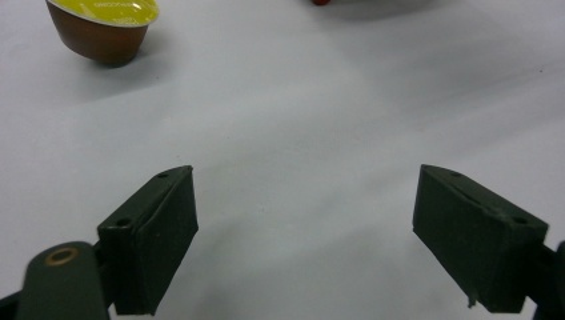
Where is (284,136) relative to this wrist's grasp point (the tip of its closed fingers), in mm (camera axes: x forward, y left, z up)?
(30, 9, 19)

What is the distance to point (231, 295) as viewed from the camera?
0.340ft

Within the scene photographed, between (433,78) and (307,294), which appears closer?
(307,294)

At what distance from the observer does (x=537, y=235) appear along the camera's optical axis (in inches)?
2.39

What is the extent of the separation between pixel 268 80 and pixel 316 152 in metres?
0.05

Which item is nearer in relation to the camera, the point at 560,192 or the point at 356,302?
the point at 356,302

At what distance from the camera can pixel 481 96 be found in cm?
16.8

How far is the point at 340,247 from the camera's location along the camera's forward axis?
0.379ft

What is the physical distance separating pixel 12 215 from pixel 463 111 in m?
0.22

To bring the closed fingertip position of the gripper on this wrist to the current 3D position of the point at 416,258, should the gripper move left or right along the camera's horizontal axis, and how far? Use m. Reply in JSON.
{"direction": "right", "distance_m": 0.044}

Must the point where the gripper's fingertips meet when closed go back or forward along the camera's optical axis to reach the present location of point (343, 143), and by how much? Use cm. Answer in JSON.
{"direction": "forward", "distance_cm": 3.0}

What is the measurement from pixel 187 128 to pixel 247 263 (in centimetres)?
7.2

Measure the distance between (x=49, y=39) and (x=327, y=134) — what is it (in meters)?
0.18

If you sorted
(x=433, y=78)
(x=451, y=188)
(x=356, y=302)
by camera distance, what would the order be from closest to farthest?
(x=451, y=188) → (x=356, y=302) → (x=433, y=78)

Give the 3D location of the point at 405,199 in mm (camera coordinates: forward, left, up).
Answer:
(129, -55, -17)

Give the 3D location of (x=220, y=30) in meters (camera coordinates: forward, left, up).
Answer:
(0.188, 0.040, 0.085)

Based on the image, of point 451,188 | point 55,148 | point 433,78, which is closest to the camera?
point 451,188

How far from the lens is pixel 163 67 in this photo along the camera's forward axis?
166mm

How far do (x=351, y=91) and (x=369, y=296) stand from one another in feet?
0.35

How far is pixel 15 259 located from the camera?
106 mm

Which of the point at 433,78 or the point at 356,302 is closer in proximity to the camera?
the point at 356,302

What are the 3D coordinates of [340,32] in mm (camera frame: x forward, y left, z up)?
(194, -39, 86)

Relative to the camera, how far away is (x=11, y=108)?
14.4 centimetres

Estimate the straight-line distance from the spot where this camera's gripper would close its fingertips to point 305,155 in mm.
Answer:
27

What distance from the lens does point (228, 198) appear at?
124mm

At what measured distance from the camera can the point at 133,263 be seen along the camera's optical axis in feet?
0.20

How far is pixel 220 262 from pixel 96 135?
8.7 cm
